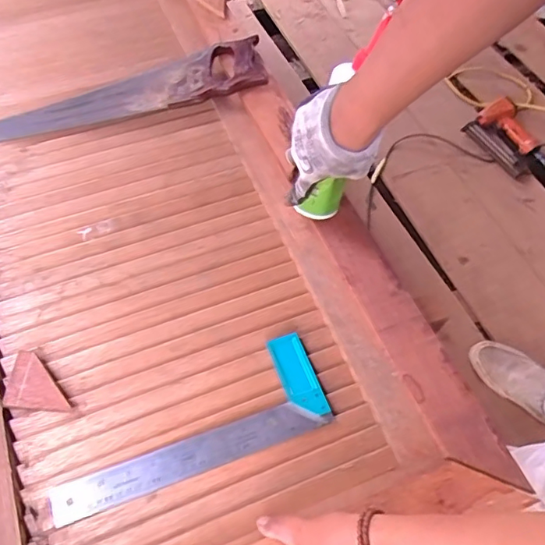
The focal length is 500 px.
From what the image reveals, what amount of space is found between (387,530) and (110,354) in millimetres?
348

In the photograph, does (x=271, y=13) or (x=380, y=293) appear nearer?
(x=380, y=293)

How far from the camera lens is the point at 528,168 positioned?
144.5cm

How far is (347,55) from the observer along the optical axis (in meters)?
1.800

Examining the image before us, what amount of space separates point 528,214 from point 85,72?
1.160m

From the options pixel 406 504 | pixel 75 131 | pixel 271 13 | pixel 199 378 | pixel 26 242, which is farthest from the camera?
pixel 271 13

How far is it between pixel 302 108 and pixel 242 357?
29.1 cm

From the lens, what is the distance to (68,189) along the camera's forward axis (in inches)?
27.08

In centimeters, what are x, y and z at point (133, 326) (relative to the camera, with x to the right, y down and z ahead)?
(-16.9, 6.5, 59.7)

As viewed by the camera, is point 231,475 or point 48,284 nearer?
point 231,475

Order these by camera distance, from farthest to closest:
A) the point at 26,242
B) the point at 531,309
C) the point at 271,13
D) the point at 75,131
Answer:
the point at 271,13 → the point at 531,309 → the point at 75,131 → the point at 26,242

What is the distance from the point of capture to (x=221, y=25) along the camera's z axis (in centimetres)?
84.8

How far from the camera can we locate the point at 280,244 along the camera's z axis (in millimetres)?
676

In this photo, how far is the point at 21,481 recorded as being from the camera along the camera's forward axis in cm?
49.8

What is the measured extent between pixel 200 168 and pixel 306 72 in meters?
1.079

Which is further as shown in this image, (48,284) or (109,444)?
(48,284)

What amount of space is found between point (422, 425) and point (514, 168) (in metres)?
1.124

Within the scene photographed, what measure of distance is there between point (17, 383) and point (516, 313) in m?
1.085

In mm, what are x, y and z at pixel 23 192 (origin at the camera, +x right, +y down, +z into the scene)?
(-343, -110, 672)

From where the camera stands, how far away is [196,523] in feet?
1.628

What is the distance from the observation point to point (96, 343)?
58.1cm

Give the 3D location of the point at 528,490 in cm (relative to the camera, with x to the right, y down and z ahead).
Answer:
(25.7, 22.0, 51.6)

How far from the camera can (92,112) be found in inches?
29.22
